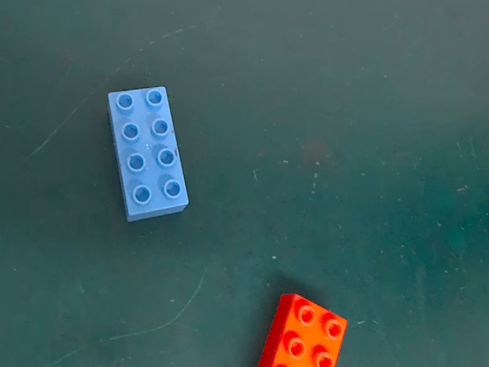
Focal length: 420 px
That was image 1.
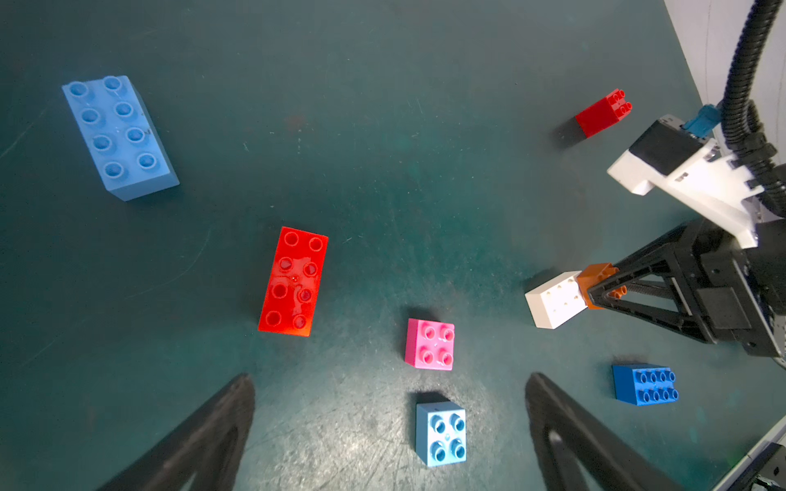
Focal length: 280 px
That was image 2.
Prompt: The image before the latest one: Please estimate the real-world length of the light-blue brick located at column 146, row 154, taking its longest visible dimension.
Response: Best guess, 0.067 m.

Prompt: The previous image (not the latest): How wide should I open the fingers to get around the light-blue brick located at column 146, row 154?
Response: About 0.032 m.

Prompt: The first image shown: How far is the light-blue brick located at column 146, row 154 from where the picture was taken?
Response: The camera is 0.219 m from the light-blue brick located at column 146, row 154.

